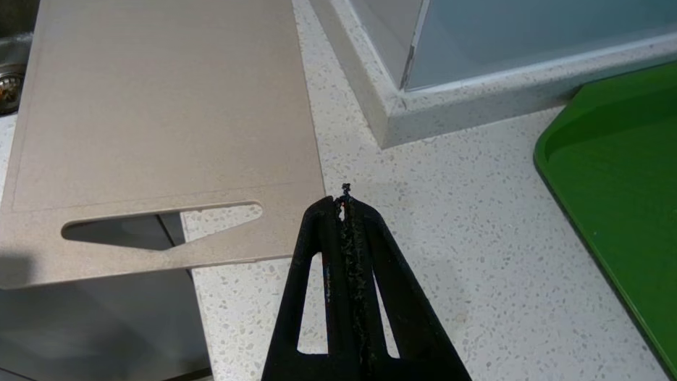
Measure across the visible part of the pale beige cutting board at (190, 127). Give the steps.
Physical span ≈ 24.5 cm
Edge pixels: (17, 127), (312, 127)
Span in the image = 312 − 17 = 295 px
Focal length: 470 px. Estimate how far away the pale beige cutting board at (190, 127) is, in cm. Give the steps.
Depth = focal length × physical span ÷ span in the image = 470 × 24.5 ÷ 295 = 39.0 cm
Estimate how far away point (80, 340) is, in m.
0.647
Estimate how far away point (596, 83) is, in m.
0.373
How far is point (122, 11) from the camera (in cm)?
43.4
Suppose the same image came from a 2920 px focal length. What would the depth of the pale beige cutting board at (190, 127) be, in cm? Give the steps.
Depth = focal length × physical span ÷ span in the image = 2920 × 24.5 ÷ 295 = 242.5 cm
